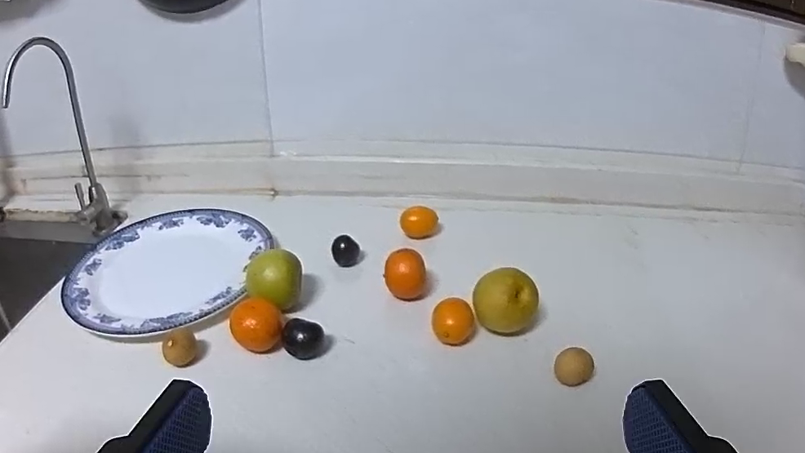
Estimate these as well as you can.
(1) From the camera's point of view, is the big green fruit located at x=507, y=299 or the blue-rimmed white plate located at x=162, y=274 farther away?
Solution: The blue-rimmed white plate is the farther one.
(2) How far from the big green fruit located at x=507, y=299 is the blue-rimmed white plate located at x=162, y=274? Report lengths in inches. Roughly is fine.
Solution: I get 13 inches.
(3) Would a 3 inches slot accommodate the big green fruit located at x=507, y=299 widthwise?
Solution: yes
